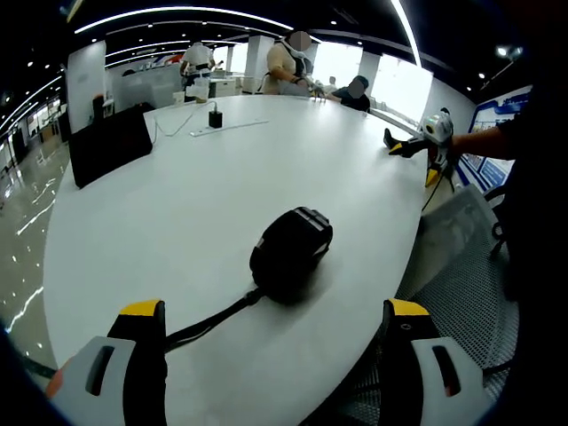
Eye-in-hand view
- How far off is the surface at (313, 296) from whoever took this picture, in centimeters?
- ~20.7 cm
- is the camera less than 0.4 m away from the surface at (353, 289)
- yes
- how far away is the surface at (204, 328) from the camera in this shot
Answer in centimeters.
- ~15.3 cm
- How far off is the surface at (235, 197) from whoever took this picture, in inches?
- ~12.3 in
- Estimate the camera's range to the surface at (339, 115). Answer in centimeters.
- ~107.1 cm
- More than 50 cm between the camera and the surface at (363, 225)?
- no
